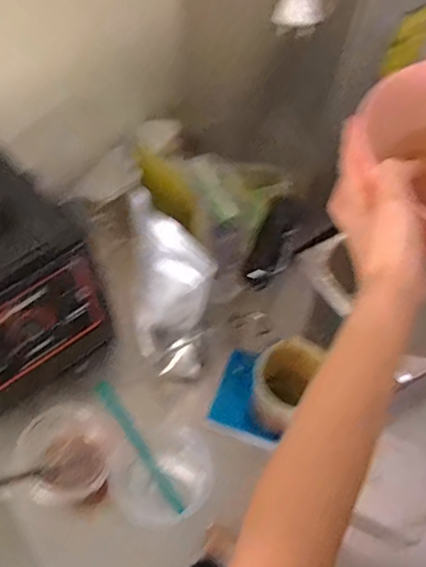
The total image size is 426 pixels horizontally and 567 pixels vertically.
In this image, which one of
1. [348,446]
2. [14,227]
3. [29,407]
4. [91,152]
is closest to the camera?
[348,446]

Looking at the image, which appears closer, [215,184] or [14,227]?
[14,227]

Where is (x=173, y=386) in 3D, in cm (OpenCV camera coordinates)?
(-5.0, 13.2, 64.7)

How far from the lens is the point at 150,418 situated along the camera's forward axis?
0.63 meters

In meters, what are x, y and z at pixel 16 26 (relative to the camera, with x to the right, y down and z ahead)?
(-0.224, -0.284, 0.626)

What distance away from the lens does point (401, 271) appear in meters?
0.34

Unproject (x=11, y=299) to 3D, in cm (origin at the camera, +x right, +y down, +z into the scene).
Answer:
(-20.3, 1.8, 51.8)

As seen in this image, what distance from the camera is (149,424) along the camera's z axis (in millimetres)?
623

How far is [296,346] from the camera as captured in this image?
558 millimetres

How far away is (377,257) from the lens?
0.34m

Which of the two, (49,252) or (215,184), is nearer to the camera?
(49,252)

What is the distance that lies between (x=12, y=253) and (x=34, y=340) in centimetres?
9.7

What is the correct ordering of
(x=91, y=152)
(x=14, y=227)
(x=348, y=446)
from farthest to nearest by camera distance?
1. (x=91, y=152)
2. (x=14, y=227)
3. (x=348, y=446)

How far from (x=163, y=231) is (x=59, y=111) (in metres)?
0.35

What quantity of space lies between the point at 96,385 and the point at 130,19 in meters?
0.44

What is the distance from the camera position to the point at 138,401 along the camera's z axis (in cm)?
63.8

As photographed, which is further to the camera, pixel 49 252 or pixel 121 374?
pixel 121 374

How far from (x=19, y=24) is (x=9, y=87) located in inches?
2.65

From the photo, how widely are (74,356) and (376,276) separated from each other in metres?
0.42

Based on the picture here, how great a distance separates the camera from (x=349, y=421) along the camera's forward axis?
0.32 meters

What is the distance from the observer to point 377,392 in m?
0.32

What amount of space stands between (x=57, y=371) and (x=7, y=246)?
0.600 ft

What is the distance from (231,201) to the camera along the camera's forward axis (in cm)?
65.1
